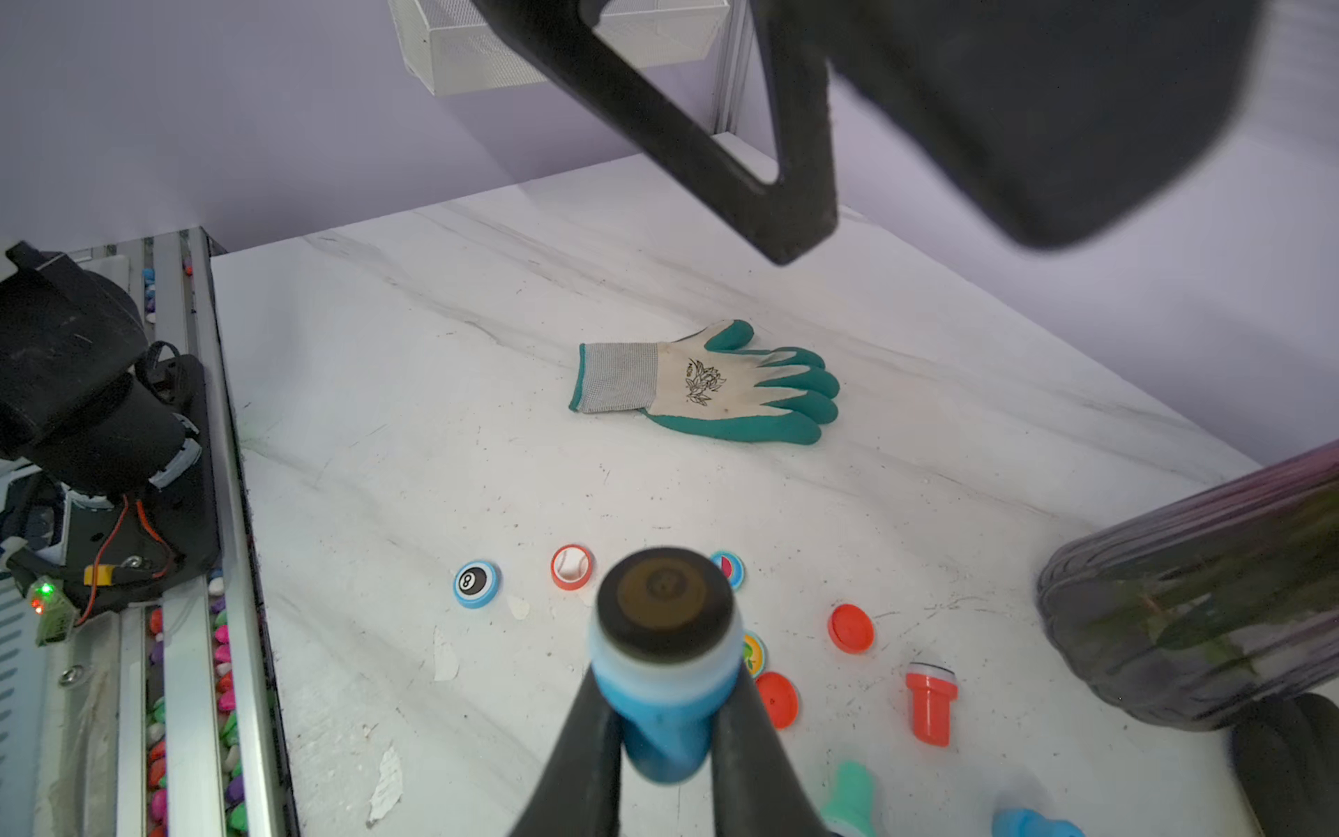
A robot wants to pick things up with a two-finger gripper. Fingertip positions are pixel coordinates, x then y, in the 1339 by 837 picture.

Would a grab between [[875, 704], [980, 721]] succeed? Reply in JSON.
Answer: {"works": true}

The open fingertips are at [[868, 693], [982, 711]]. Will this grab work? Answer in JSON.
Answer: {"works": true}

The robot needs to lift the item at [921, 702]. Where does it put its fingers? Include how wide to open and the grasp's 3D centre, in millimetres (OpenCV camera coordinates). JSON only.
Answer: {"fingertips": [[889, 704], [964, 709]], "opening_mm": 43, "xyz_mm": [152, 160, 268]}

